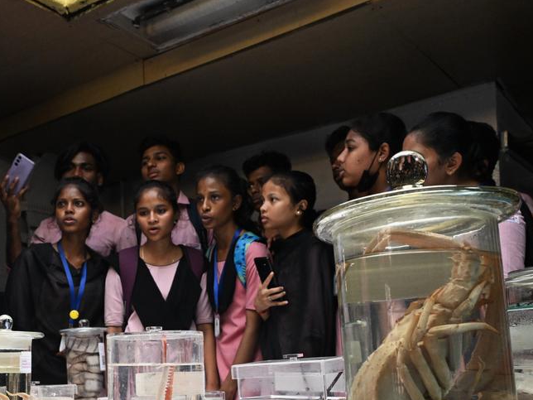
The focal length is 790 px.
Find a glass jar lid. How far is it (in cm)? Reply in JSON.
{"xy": [415, 212], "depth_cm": 83.4}
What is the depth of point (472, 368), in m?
0.785
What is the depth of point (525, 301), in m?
1.066
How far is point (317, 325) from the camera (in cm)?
266.3
